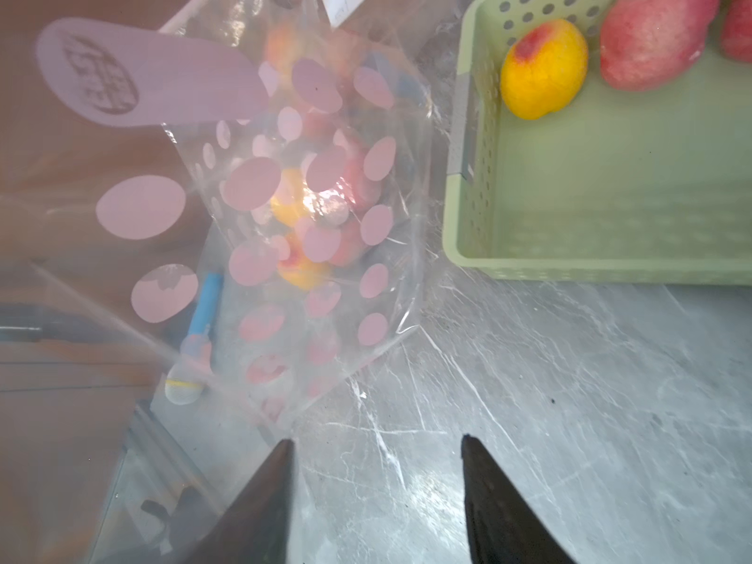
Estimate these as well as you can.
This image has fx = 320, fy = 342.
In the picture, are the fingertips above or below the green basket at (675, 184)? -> below
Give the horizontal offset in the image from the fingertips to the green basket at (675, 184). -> right: 209 millimetres
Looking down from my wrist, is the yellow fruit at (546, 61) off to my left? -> no
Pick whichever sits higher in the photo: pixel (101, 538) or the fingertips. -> the fingertips
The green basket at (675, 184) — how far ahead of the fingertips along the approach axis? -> 167 millimetres
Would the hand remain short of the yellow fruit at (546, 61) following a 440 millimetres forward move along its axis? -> no
